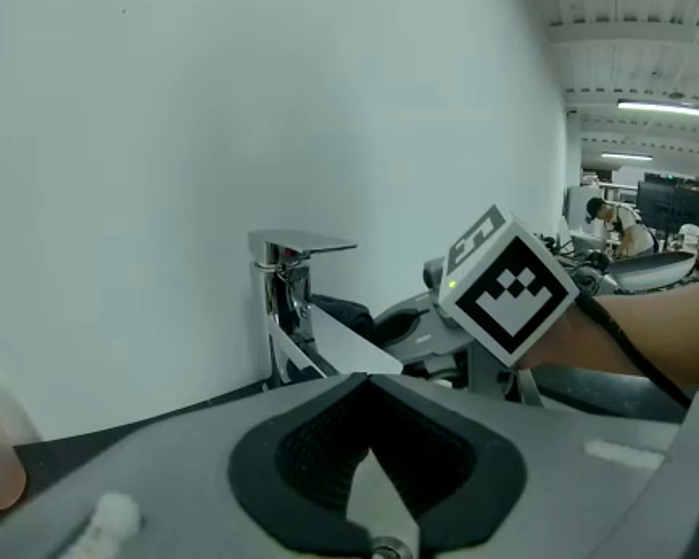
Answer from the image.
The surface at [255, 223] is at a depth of 9.1 inches.
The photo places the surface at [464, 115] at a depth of 17.4 inches.
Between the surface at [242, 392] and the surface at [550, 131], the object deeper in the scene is the surface at [550, 131].
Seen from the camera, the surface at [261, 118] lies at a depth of 8.0 inches.
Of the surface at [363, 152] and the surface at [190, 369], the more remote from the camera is the surface at [363, 152].
